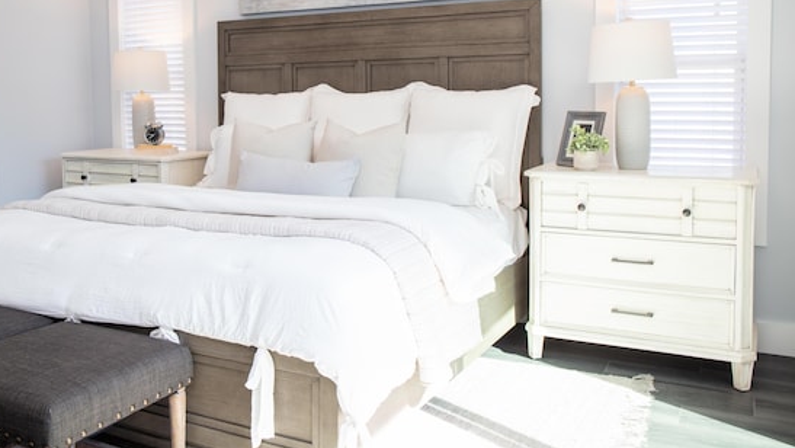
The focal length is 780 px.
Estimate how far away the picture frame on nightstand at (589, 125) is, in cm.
379.7
